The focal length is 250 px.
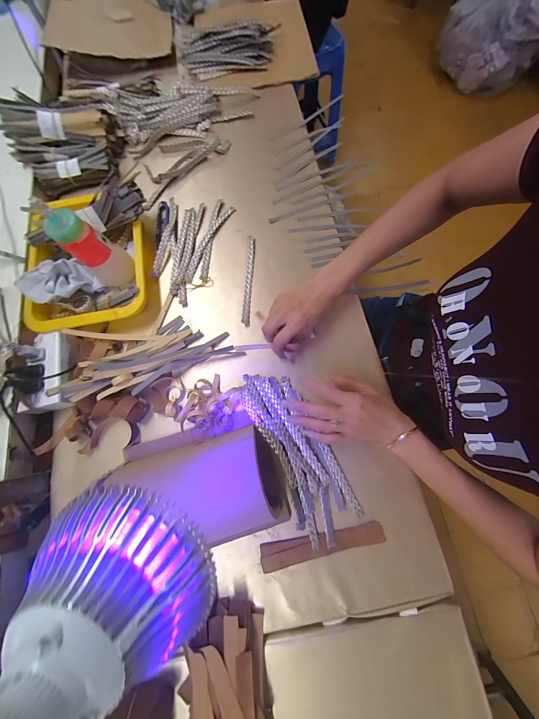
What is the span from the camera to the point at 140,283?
0.411 m

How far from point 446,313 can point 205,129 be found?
0.595 metres

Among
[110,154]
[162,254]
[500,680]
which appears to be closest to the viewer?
[162,254]

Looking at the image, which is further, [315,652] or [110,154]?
[110,154]

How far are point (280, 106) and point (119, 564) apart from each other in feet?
2.440

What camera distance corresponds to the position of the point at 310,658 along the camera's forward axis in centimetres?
32.1

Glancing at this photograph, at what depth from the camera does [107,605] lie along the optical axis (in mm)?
95

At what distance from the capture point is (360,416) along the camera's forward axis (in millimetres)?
314

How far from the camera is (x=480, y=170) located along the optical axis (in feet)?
0.878

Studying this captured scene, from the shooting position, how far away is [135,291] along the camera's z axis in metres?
0.399

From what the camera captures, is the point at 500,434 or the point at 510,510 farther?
the point at 510,510

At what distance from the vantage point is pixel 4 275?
16.74 inches

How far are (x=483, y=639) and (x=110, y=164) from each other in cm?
173.3

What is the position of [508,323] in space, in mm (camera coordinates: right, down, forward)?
(195, -29, 204)

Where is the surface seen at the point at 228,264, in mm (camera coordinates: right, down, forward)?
(-73, -168, 444)

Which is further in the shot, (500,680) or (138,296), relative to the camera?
(500,680)

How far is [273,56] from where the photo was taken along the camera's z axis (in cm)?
55.8

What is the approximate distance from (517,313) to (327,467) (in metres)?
0.268

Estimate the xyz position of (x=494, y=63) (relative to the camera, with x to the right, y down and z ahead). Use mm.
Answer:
(1097, -1438, 1220)

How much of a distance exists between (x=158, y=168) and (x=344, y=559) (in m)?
0.752

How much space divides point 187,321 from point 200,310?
0.030 meters

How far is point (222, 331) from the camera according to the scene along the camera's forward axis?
419 millimetres

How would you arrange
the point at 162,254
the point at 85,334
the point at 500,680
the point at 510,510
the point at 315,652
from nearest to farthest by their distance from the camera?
the point at 510,510, the point at 315,652, the point at 85,334, the point at 162,254, the point at 500,680
